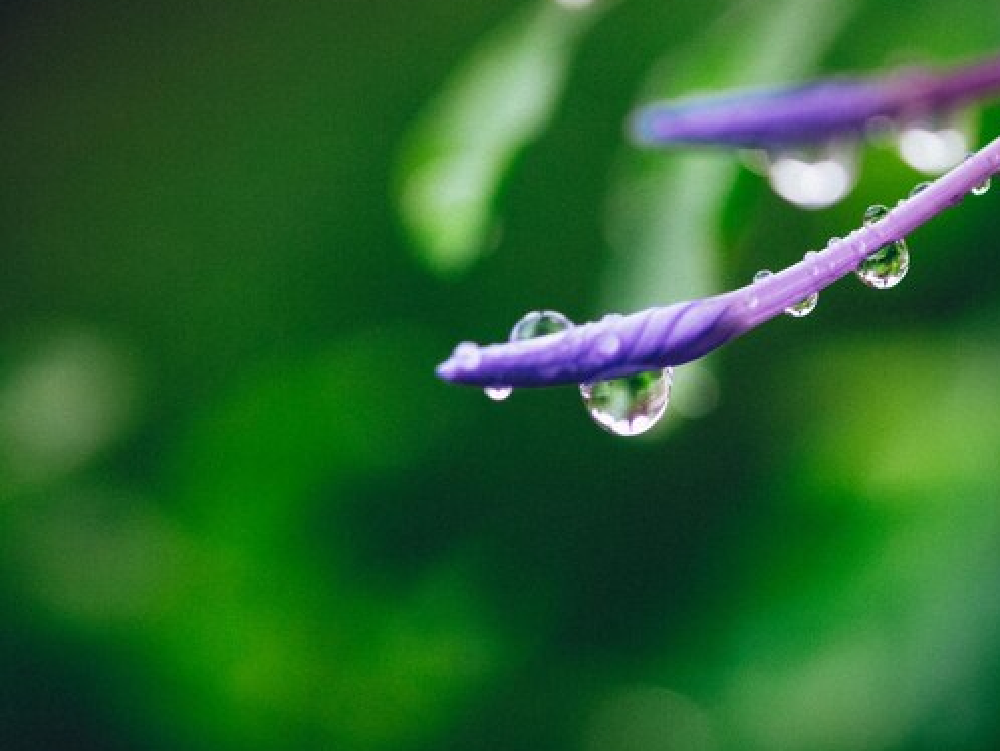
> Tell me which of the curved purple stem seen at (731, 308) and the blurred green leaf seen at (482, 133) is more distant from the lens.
The blurred green leaf.
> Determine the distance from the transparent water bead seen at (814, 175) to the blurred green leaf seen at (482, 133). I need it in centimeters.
3.0 cm.
